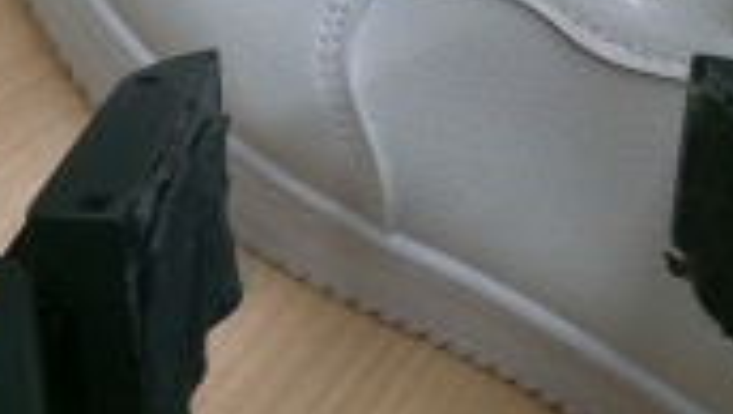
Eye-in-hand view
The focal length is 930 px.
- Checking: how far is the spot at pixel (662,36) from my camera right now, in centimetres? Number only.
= 12.6
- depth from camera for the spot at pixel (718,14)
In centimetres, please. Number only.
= 11.6
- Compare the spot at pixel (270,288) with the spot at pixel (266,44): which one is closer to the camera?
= spot at pixel (266,44)
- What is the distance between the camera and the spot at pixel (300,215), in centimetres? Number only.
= 17.0
